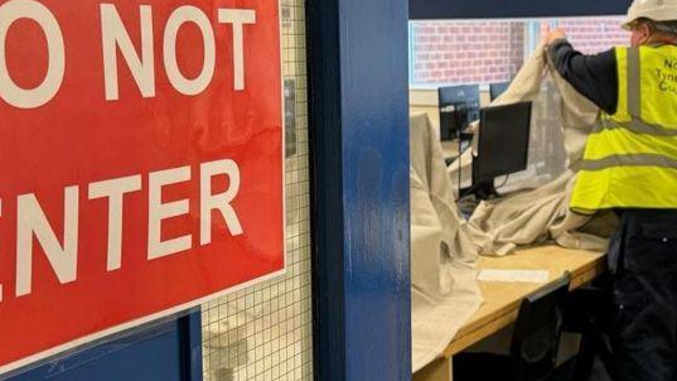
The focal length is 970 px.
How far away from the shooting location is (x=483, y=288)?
2884 millimetres

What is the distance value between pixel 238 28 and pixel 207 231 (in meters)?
0.23

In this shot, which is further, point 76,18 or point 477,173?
point 477,173

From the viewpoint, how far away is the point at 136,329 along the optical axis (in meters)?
1.02

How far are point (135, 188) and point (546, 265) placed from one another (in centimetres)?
234

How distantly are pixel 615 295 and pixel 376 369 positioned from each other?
6.32ft

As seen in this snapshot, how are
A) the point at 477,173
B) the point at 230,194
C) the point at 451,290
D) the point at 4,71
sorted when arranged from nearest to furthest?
the point at 4,71
the point at 230,194
the point at 451,290
the point at 477,173

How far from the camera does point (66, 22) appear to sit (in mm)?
892

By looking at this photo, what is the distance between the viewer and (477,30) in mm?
8448

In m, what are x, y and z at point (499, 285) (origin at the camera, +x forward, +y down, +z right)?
(2.90, 0.28, 0.48)

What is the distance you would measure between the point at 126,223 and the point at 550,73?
2.73 metres

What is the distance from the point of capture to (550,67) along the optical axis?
3410 millimetres

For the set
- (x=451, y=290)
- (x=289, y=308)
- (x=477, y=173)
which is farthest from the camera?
(x=477, y=173)

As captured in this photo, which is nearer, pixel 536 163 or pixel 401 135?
pixel 401 135

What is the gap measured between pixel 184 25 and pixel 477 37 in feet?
25.1

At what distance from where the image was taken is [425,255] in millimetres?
2639

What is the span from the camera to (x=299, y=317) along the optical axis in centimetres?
132

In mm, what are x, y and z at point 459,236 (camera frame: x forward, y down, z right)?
(3034, 143, 379)

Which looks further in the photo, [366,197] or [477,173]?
[477,173]

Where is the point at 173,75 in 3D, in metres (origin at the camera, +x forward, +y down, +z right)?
(1.01, -0.12, -0.17)

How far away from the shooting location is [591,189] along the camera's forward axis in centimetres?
323

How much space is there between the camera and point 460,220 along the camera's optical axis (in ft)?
10.1

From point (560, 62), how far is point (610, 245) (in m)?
0.64
